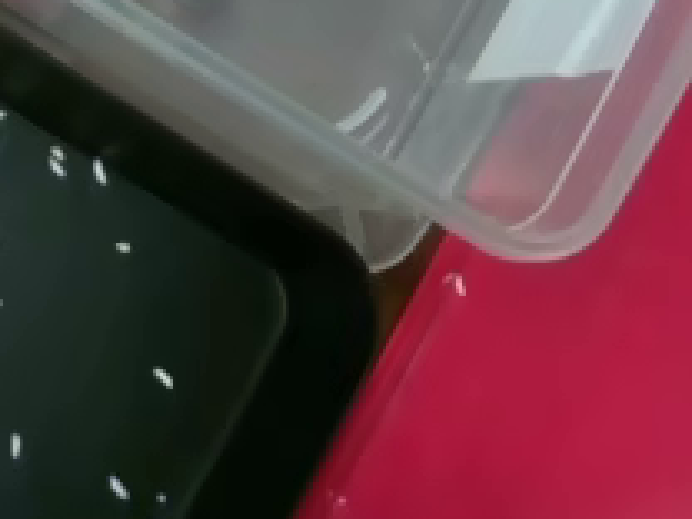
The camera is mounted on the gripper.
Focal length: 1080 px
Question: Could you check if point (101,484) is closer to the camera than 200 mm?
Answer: no

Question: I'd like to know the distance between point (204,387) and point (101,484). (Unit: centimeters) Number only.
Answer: 3.7

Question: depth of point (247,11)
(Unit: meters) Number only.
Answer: 0.292

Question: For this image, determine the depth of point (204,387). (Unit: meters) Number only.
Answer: 0.294

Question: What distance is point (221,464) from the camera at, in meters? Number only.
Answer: 0.294

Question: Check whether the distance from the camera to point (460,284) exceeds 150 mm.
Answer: yes

